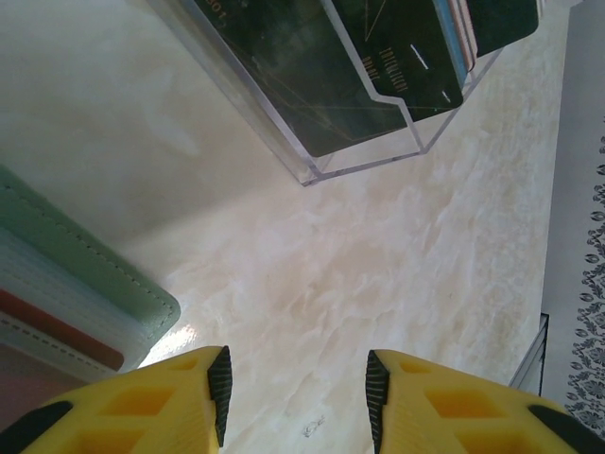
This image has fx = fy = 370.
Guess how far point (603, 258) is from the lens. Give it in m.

Depth: 0.470 m.

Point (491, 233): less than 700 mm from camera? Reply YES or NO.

YES.

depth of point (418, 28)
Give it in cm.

9.3 cm or so.

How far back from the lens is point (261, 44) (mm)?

Its depth is about 102 mm.

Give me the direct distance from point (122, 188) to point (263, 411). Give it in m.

About 0.108 m, straight-line.

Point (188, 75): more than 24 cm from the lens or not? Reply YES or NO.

NO.

